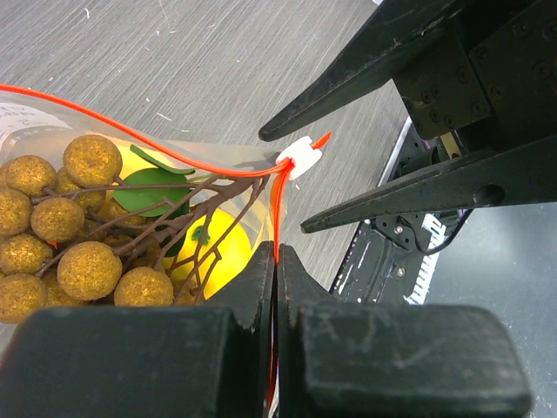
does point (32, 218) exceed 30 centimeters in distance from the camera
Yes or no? no
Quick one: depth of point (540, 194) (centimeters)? I'd say 10.7 centimeters.
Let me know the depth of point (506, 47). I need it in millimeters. It's 115 millimeters away.
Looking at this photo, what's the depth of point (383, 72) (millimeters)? Point (383, 72) sits about 143 millimeters away.
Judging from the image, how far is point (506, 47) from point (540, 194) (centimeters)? Around 5.2 centimeters.
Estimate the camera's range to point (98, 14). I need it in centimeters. It's roughly 36.9 centimeters from the lens.
